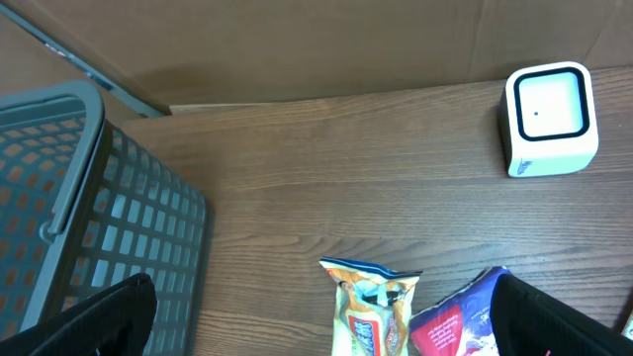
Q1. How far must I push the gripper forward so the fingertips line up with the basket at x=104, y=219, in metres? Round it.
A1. 0.21

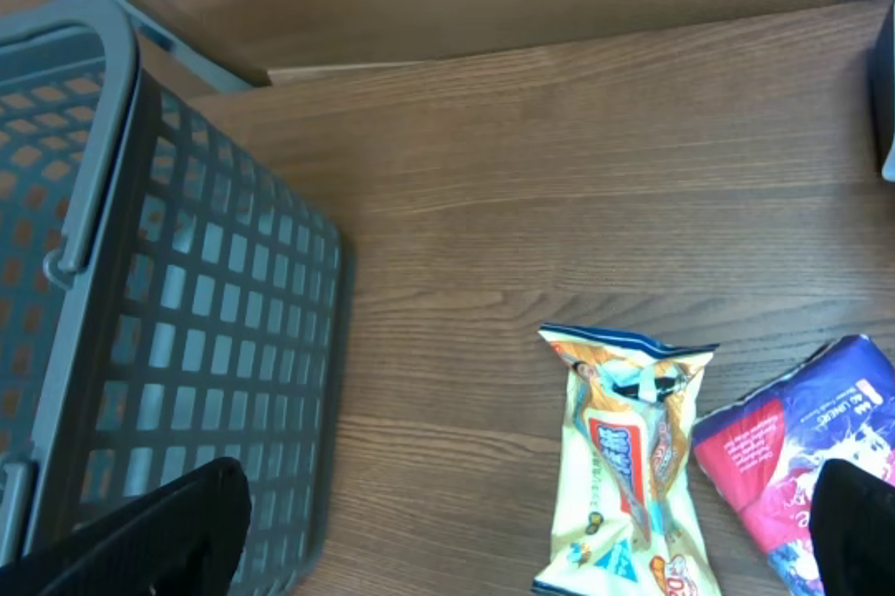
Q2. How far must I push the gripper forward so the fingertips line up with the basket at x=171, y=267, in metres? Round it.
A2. 0.23

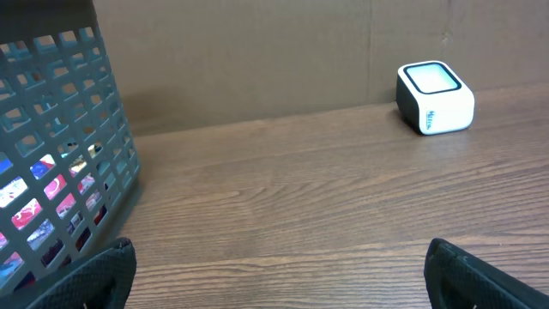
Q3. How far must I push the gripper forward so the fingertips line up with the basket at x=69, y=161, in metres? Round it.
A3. 0.17

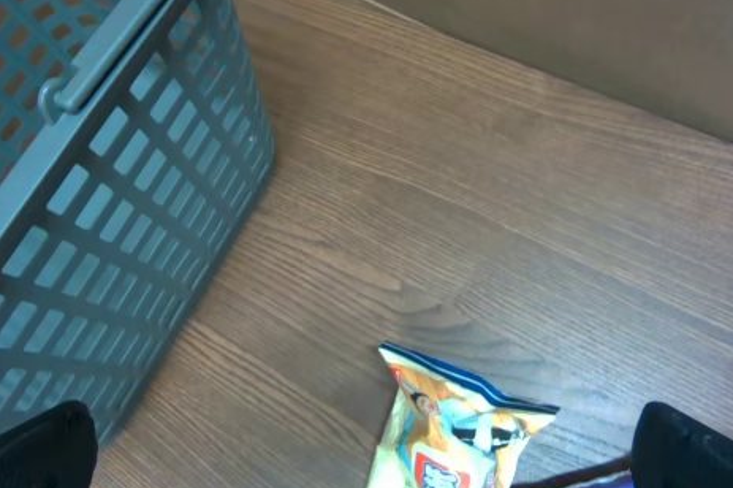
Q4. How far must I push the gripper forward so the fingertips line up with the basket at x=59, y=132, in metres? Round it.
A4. 0.15

